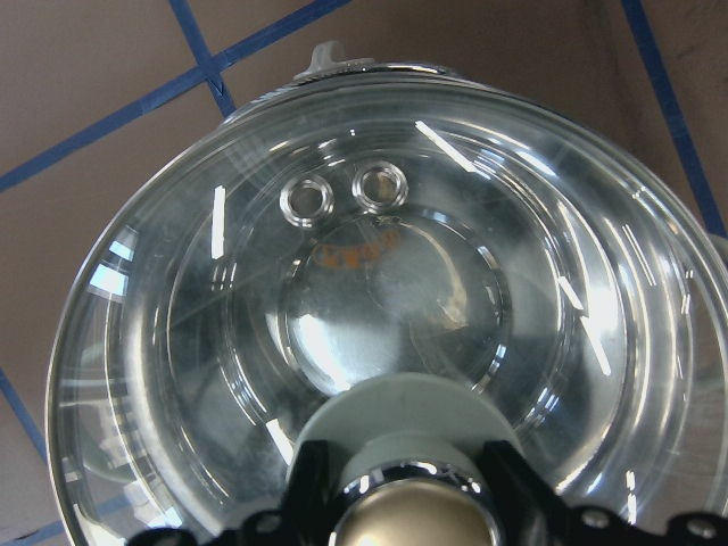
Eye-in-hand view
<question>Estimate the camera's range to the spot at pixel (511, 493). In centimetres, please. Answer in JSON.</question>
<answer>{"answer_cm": 12.8}</answer>
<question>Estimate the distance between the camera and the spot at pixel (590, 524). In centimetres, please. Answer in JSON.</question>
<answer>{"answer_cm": 10.7}</answer>
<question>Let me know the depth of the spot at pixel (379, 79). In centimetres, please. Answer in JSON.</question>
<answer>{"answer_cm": 17.7}</answer>
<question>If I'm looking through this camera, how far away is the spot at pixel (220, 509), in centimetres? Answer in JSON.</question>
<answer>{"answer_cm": 21.7}</answer>
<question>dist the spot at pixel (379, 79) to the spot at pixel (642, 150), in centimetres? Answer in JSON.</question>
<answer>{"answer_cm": 20.9}</answer>
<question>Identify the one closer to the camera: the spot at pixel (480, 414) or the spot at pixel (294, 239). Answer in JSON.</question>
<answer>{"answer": "spot at pixel (480, 414)"}</answer>
